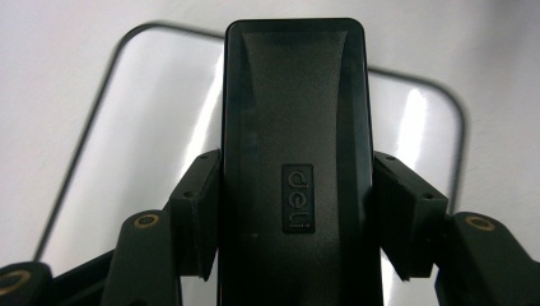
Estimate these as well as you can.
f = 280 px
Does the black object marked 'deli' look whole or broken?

whole

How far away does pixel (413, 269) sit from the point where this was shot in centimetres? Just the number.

6.6

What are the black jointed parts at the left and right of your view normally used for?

gripping objects

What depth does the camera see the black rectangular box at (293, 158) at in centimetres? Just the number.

8.1

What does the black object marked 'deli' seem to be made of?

plastic

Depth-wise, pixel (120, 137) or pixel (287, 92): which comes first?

pixel (287, 92)

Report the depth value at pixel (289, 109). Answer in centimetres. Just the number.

8.4

